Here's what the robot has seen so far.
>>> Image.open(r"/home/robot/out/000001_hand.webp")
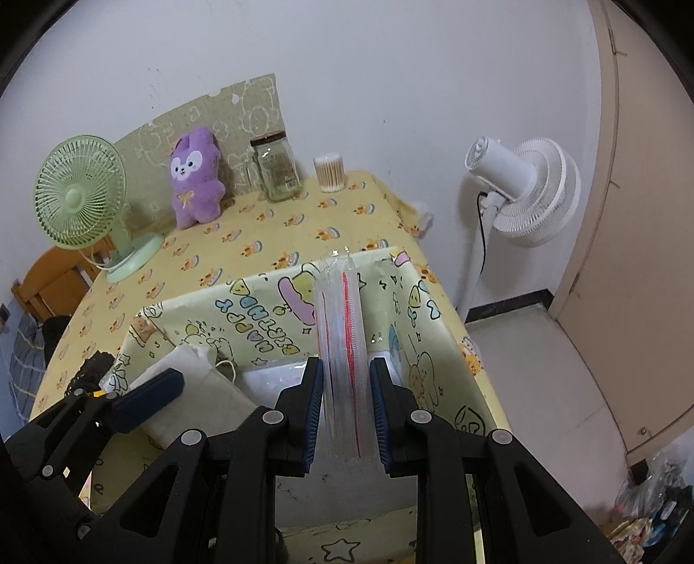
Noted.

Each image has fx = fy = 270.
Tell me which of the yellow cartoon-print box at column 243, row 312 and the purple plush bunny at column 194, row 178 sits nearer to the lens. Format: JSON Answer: {"answer": "yellow cartoon-print box"}
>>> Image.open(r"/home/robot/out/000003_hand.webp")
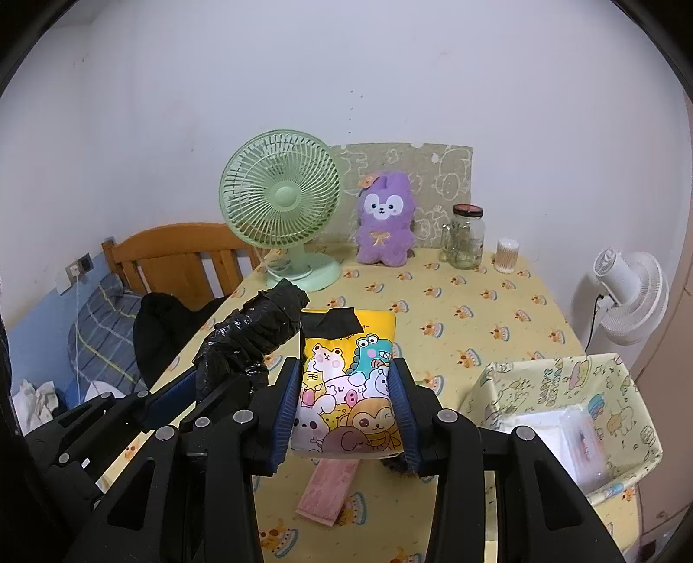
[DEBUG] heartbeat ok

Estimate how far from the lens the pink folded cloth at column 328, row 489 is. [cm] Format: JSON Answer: {"answer_cm": 21.1}
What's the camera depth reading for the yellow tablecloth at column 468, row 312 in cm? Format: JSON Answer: {"answer_cm": 43.7}
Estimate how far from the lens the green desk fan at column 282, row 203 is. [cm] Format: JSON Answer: {"answer_cm": 40.0}
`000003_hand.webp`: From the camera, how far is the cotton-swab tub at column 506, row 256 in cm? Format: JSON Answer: {"answer_cm": 52.4}
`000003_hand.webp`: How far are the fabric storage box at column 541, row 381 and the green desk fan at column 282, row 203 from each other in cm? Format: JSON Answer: {"answer_cm": 42.7}
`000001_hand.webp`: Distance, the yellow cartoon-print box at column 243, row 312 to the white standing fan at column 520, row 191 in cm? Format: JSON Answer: {"answer_cm": 59.4}
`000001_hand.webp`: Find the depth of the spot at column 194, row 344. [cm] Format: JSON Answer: {"answer_cm": 17.6}
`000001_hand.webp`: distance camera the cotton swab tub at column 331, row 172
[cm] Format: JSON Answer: {"answer_cm": 47.5}
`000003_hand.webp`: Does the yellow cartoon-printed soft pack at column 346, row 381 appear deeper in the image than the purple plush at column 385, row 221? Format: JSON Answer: {"answer": false}
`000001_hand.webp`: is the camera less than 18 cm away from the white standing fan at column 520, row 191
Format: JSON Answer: {"answer": false}
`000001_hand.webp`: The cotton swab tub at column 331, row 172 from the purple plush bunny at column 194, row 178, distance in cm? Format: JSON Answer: {"answer_cm": 28.6}
